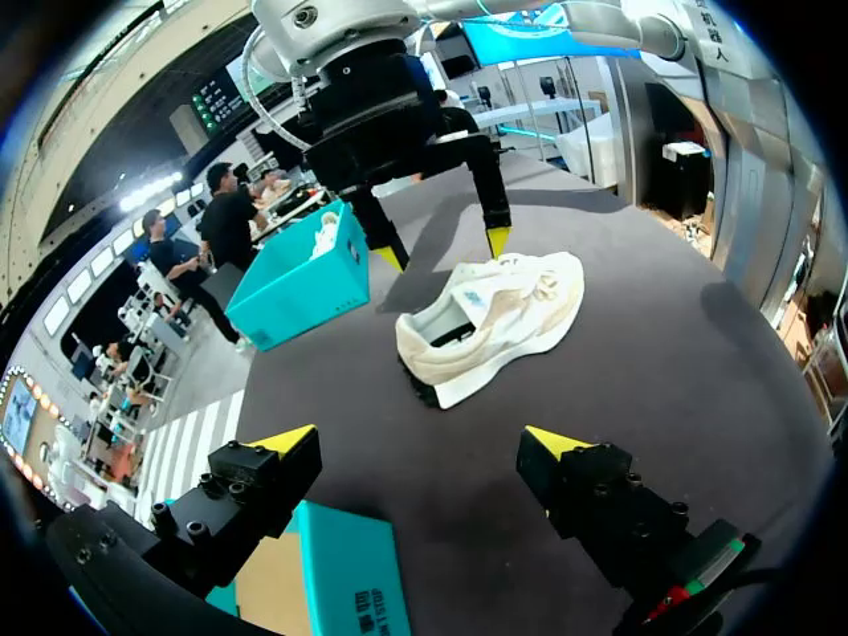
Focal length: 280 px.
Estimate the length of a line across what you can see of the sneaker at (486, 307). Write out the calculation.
Actual span: about 13.4 cm
Endpoints: (462, 264), (516, 358)
Apparent span = sqrt((516 - 462)^2 + (358 - 264)^2) = 108 px
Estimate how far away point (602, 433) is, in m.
0.24
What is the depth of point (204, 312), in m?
3.81
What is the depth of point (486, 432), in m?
0.30
